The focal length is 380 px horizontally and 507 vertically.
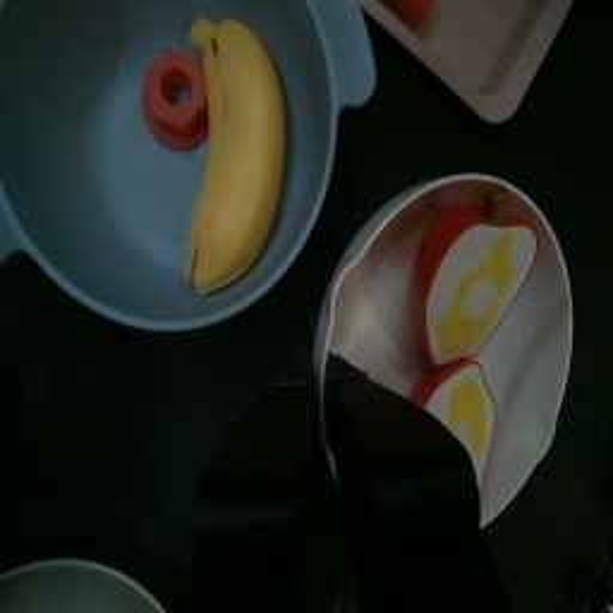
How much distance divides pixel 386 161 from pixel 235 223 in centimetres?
10.0

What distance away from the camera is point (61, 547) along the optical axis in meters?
0.181

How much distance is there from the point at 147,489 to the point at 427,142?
0.672ft

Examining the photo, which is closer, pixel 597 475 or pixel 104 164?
pixel 104 164

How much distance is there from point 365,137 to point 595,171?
148 mm

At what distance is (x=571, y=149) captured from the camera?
22.6cm

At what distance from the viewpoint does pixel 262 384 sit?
197 mm

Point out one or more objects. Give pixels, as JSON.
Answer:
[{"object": "blue bowl", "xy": [96, 216]}, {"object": "banana", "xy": [235, 149]}, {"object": "pan", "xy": [516, 312]}]

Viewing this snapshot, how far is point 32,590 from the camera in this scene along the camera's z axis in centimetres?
16.8

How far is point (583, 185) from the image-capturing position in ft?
0.749

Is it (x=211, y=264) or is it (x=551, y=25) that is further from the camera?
(x=551, y=25)

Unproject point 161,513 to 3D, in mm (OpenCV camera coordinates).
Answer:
(-75, 78, 190)

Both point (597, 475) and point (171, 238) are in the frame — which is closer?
point (171, 238)

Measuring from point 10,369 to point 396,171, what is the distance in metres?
0.210

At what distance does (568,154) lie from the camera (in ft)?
0.742

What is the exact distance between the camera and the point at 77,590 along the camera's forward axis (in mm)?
166

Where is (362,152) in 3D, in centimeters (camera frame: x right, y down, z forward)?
(3.0, -6.5, 20.5)

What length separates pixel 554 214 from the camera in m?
0.224
